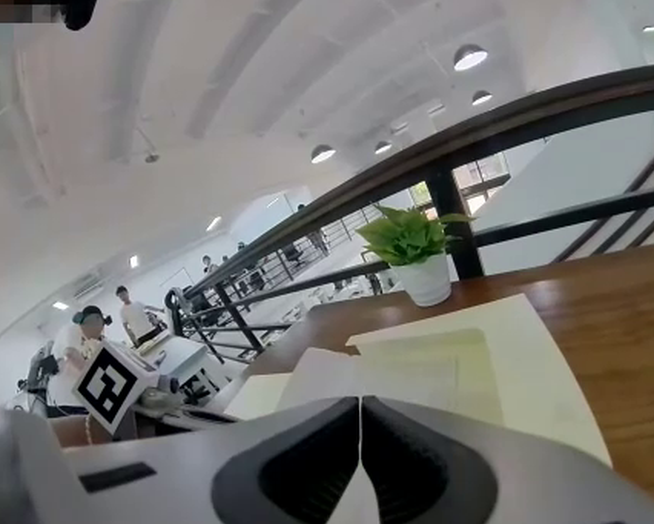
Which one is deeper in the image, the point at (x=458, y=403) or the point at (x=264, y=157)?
The point at (x=264, y=157)
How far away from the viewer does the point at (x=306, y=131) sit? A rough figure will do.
Approx. 502 cm
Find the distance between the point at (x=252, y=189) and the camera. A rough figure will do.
Approx. 443 cm
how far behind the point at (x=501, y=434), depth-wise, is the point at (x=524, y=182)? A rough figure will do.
Approx. 133 cm
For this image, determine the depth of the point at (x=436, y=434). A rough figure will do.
Approx. 6 cm
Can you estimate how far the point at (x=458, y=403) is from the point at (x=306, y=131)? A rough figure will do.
Approx. 578 cm
